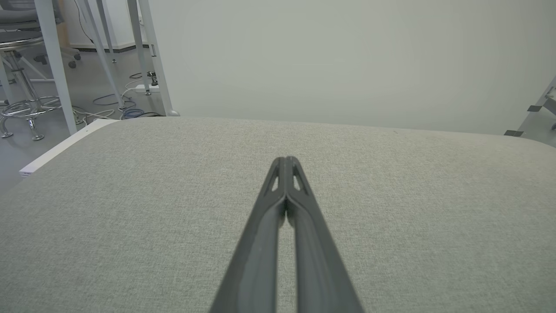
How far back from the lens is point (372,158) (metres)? Around 0.35 m.
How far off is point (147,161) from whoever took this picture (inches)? Around 13 in.
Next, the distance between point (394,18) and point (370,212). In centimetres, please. Around 53 cm.
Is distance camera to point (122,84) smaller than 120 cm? No.
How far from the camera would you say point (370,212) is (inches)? Around 10 in.
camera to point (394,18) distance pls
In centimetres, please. Around 53 cm.
